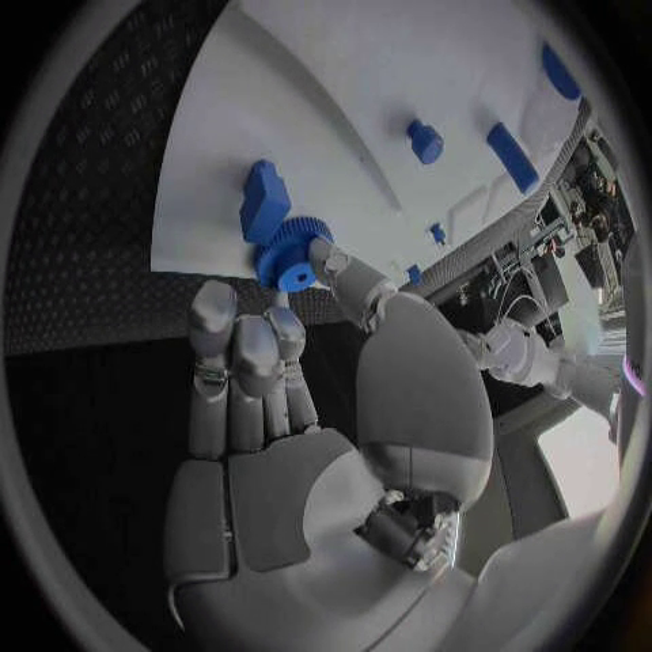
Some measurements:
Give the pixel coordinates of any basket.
No basket in view, so I can't say.
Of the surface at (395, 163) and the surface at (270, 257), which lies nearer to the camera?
The surface at (395, 163) is the nearer one.
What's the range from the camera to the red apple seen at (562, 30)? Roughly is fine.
I can't spot any red apple.
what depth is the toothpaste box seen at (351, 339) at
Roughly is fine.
No toothpaste box in view, so I can't say.
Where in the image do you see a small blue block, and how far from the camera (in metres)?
(262, 197), 0.06 m
